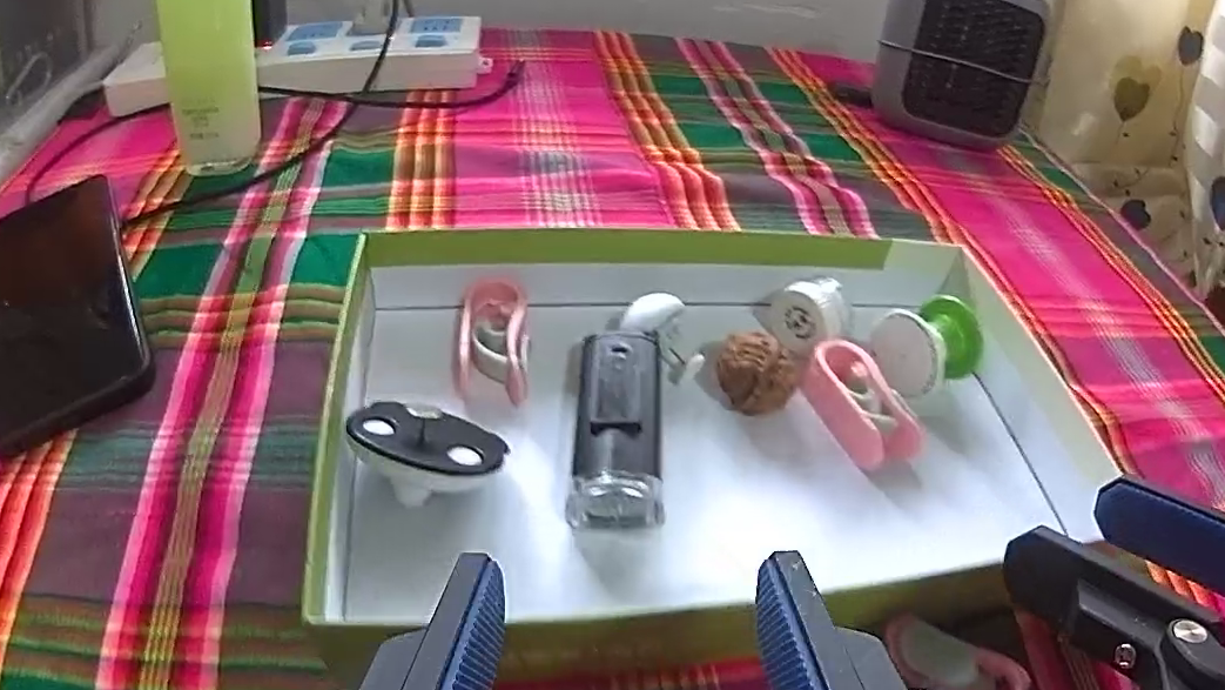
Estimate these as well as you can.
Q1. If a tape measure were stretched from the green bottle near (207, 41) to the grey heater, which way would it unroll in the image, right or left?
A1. right

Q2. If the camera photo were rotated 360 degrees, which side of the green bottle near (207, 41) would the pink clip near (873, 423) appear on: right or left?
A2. right

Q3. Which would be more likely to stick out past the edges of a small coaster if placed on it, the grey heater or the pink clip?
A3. the grey heater

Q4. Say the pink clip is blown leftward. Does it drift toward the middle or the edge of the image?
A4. the middle

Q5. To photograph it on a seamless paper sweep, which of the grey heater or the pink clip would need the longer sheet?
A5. the grey heater

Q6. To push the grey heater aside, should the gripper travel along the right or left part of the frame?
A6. right

